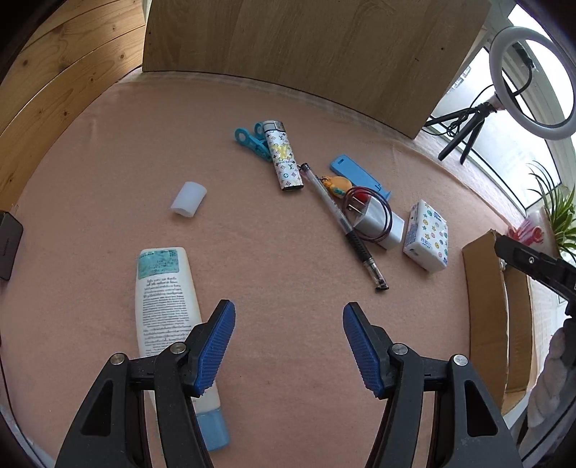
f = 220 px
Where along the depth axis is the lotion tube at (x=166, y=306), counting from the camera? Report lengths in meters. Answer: 0.121 meters or so.
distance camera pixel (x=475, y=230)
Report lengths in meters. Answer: Approximately 0.309 meters.
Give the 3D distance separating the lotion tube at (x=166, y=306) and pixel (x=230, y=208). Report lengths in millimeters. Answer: Roughly 106 millimeters.
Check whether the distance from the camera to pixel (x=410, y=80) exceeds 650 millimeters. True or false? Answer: false
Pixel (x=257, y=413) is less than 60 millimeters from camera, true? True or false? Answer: false
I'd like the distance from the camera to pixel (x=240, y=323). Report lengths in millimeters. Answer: Pixel (x=240, y=323) sits about 159 millimeters away.
